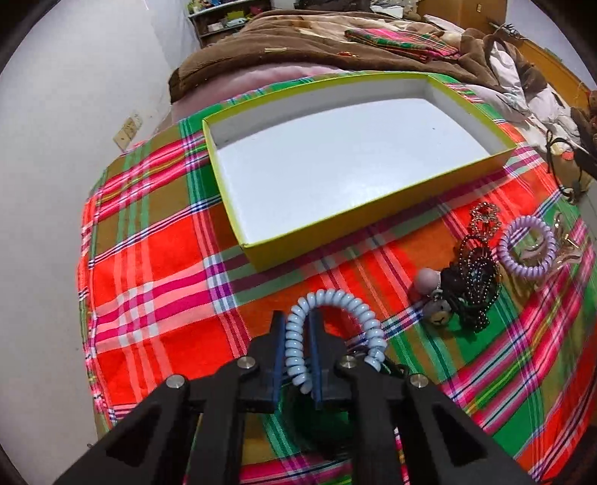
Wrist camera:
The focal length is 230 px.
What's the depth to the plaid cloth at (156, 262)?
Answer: About 0.149 m.
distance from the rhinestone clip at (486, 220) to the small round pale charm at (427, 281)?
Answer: About 0.081 m.
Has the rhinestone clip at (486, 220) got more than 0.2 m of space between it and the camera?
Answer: Nope.
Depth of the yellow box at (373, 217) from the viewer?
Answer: About 0.136 m.
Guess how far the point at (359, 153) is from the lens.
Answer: About 0.179 m.
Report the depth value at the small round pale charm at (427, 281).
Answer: About 0.114 m.
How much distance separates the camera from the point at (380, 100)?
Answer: About 0.220 m.
